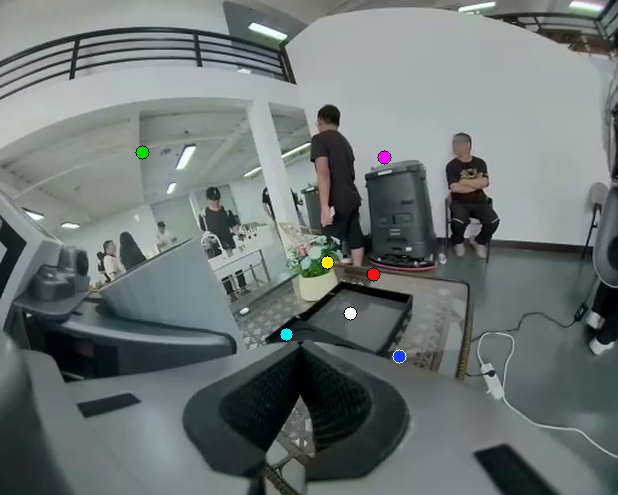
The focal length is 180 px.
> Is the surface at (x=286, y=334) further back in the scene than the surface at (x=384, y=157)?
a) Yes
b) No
b
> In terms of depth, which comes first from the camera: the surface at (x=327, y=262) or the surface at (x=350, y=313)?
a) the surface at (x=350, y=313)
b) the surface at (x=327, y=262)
a
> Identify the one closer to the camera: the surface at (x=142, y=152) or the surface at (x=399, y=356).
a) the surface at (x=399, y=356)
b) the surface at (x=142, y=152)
a
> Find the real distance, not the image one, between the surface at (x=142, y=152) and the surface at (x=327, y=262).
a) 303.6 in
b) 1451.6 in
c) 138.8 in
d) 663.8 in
c
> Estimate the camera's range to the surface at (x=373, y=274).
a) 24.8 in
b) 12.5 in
a
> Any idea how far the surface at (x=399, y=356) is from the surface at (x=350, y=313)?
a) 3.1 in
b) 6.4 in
b
